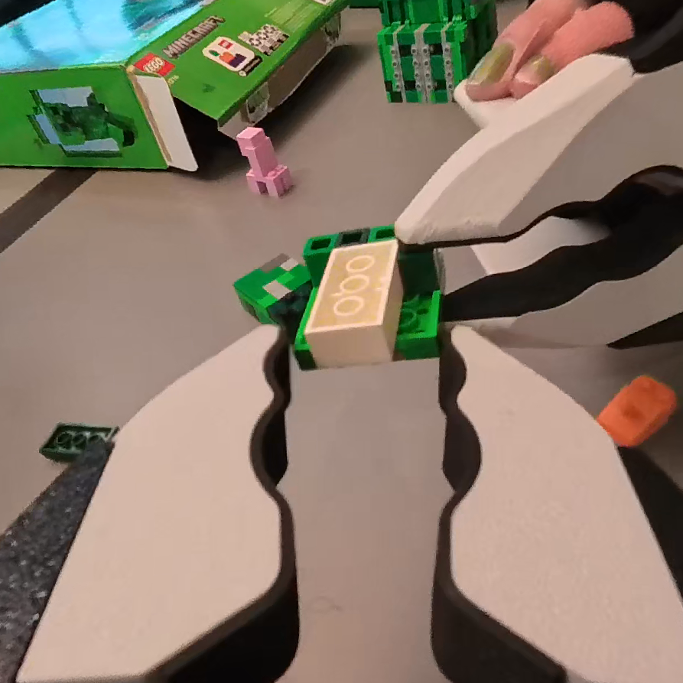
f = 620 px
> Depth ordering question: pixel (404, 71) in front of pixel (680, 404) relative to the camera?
No.
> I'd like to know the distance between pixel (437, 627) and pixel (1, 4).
3701 millimeters.
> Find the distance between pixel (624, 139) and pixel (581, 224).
58 millimeters.
